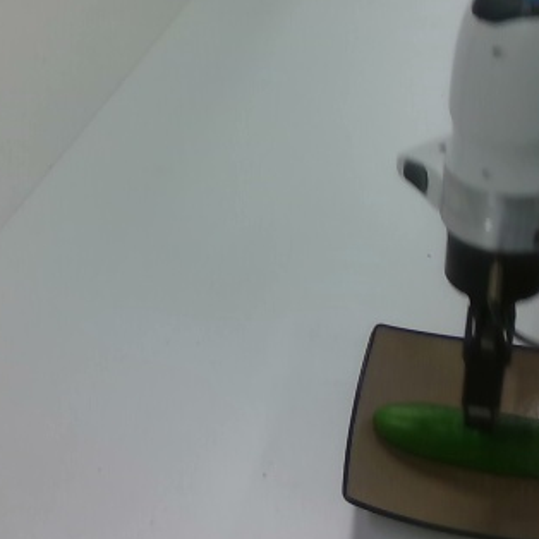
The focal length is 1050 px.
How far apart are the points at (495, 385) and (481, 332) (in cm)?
4.0
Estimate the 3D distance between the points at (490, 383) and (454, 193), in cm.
14.1
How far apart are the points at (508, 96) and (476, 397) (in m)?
0.237
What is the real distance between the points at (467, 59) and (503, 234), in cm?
12.4
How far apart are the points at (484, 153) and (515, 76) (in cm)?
6.2
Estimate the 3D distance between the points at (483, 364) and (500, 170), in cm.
14.7
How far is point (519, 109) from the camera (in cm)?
64.1
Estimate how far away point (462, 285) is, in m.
0.748
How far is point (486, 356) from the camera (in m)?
0.730
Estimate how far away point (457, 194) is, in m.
0.706
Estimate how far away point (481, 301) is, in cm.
74.3
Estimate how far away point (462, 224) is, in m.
0.712
